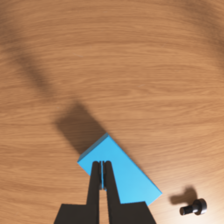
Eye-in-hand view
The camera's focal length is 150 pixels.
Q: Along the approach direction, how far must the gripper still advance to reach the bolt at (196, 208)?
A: 0.036 m
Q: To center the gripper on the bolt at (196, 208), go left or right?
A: right
